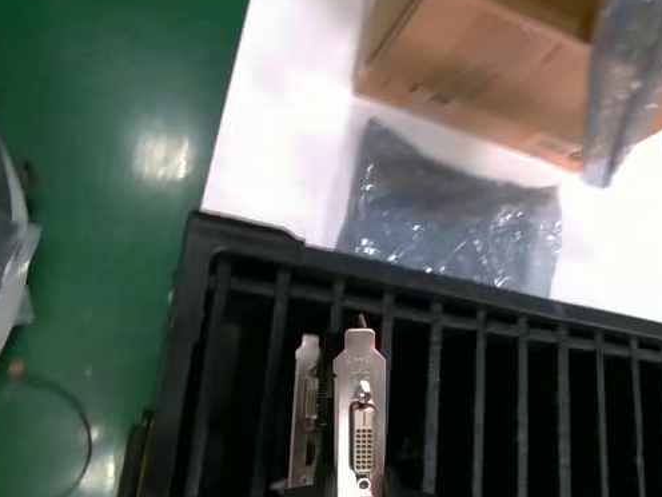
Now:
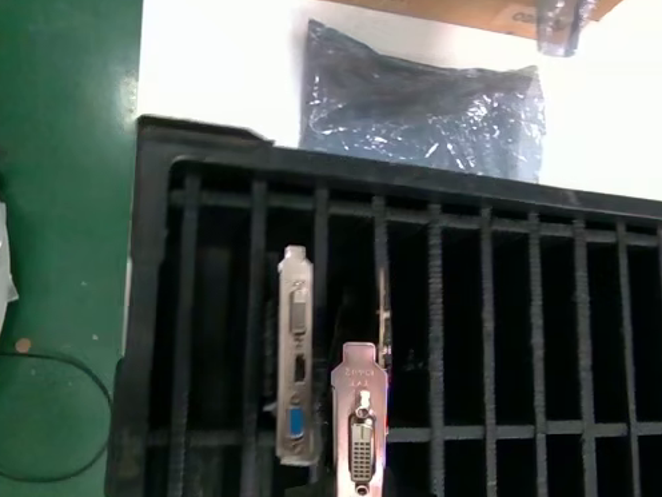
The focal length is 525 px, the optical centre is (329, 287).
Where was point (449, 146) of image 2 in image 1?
[475, 243]
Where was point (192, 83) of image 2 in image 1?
[262, 153]
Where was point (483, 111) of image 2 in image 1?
[508, 218]
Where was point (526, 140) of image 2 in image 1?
[543, 248]
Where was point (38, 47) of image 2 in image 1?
[92, 94]
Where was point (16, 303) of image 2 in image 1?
[22, 326]
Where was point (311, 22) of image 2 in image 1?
[372, 119]
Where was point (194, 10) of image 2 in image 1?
[273, 92]
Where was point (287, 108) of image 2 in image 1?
[338, 190]
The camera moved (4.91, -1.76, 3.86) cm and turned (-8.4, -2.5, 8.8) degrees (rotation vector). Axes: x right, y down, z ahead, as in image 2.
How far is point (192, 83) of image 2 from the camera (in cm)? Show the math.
In image 1: (262, 153)
Lens distortion: small
Without the rotation = (262, 153) rotated by (8.4, 2.5, -8.8) degrees = (256, 79)
Disparity in x = 256 − 192 = 64 px
Pixels from centre = 256 − 329 = -73 px
Depth = (focal length × move right − pixels from centre × move ahead) ÷ disparity = (525 × 4.91 − (-73) × 3.86) ÷ 64 = (2577.75 − (-281.78)) ÷ 64 = 2859.53 ÷ 64 = 44.7 cm
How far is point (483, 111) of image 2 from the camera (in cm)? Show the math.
In image 1: (508, 218)
Lens distortion: small
Without the rotation = (508, 218) rotated by (8.4, 2.5, -8.8) degrees = (521, 106)
Disparity in x = 521 − 483 = 38 px
Pixels from centre = 521 − 329 = 192 px
Depth = (focal length × move right − pixels from centre × move ahead) ÷ disparity = (525 × 4.91 − 192 × 3.86) ÷ 38 = (2577.75 − 741.12) ÷ 38 = 1836.63 ÷ 38 = 48.3 cm
